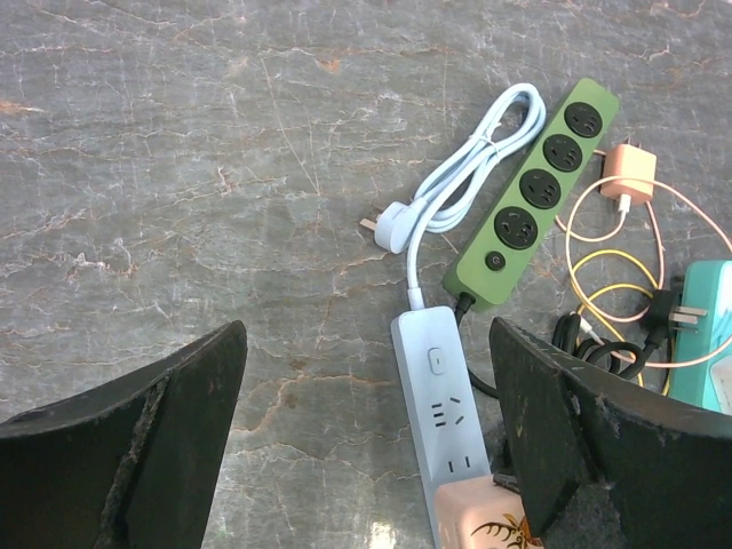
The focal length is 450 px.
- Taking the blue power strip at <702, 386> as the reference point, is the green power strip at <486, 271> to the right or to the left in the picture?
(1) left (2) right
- (1) left
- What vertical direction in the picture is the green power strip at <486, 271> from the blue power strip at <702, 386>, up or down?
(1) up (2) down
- (1) up
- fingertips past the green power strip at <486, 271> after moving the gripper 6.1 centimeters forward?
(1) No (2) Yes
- (1) No
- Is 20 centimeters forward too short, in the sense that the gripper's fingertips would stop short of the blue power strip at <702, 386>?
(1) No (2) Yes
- (1) No
